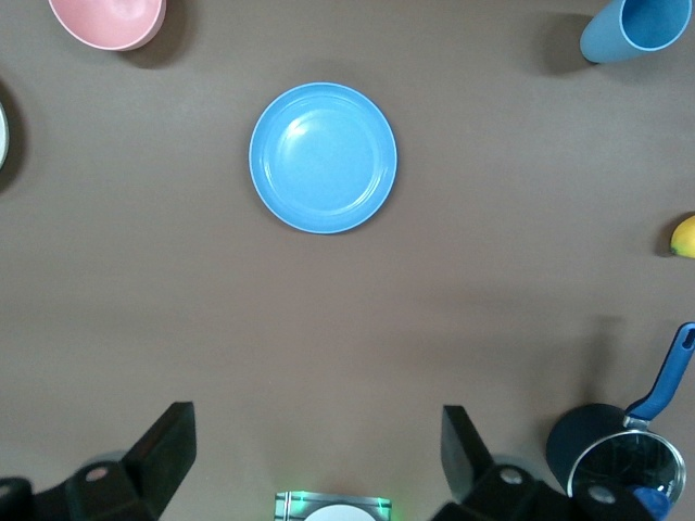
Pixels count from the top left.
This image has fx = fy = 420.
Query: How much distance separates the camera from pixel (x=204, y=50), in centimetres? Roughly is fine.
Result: Depth: 56cm.
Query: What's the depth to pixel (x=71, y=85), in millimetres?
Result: 565mm or so.
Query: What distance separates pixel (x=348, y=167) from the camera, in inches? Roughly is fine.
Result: Maybe 23in.
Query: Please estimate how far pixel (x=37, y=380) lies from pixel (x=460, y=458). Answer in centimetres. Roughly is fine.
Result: Close to 75cm.
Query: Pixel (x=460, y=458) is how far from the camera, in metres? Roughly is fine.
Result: Around 0.12m.
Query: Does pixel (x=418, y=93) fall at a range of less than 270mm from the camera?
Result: no
